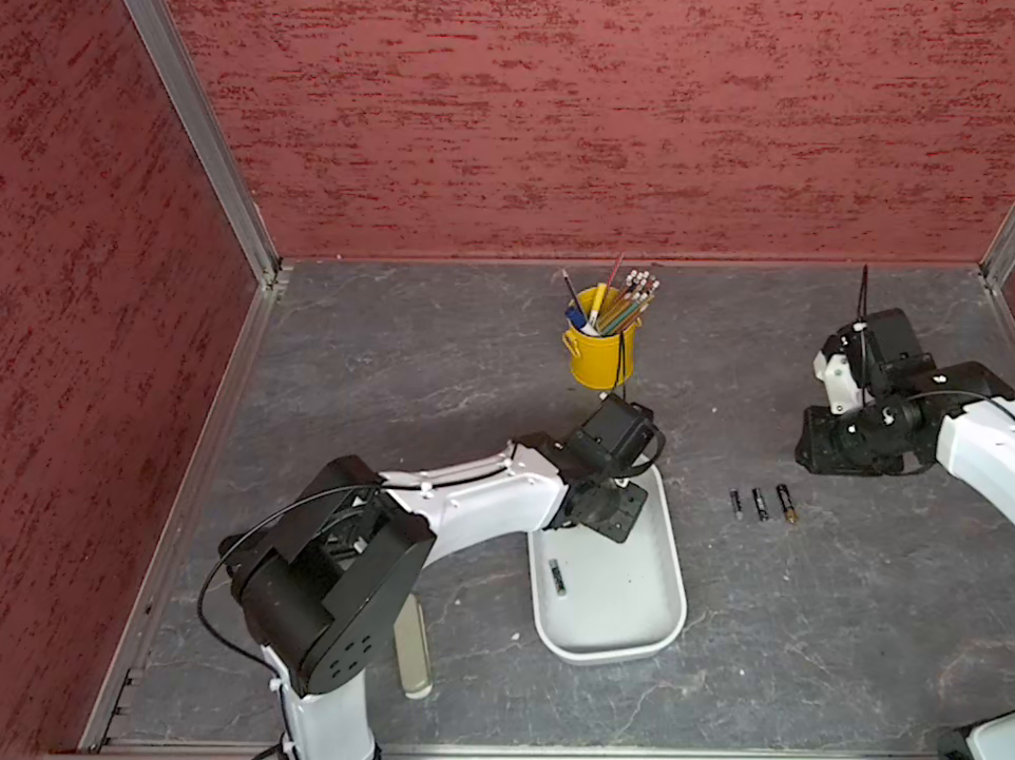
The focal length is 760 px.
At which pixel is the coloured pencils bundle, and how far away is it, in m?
(613, 307), 1.006 m
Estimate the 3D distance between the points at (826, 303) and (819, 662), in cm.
55.0
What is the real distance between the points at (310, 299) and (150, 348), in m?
0.261
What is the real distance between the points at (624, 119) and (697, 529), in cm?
56.0
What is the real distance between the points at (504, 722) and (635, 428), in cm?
34.9
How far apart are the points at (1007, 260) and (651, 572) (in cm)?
79.1
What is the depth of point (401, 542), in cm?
48.1
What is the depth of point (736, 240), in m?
1.234
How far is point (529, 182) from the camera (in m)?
1.149
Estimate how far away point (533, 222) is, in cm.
121.0
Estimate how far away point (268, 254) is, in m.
1.236
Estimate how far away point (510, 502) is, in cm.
59.8
